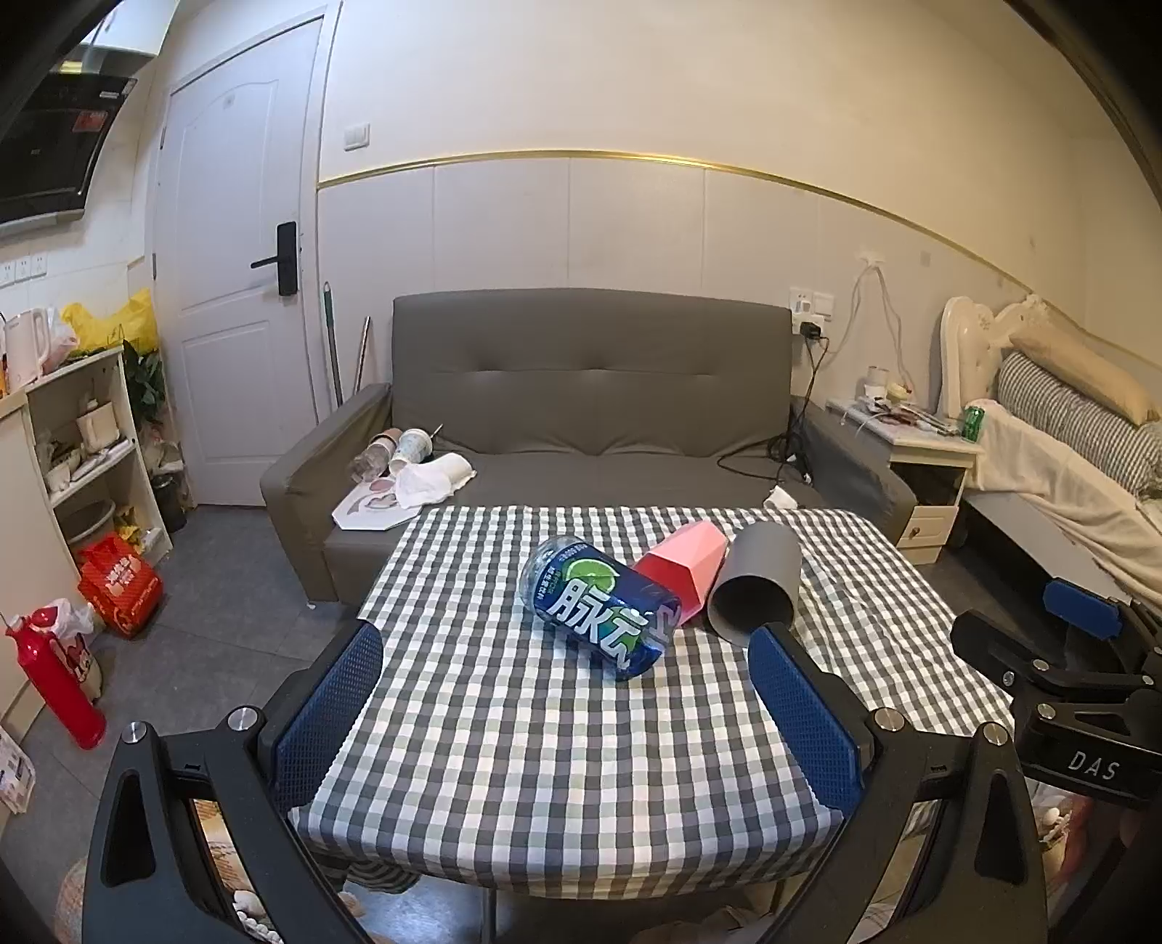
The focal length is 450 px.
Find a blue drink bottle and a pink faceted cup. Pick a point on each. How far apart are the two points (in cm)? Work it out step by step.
Blue drink bottle: pixel (598, 606), depth ~ 29.2 cm
Pink faceted cup: pixel (687, 567), depth ~ 32.7 cm
Gap across the image ~ 7.3 cm
Depth gap = 32.7 - 29.2 = 3.5 cm
Total distance = sqrt(gap across the image**2 + depth gap**2) = sqrt(7.3**2 + 3.5**2) = 8.1 cm
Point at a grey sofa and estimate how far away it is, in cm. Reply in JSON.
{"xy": [588, 414], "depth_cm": 121.4}
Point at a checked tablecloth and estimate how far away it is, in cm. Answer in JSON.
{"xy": [551, 748], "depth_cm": 25.0}
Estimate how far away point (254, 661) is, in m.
0.87
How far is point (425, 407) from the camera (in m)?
1.22
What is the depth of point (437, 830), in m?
0.19
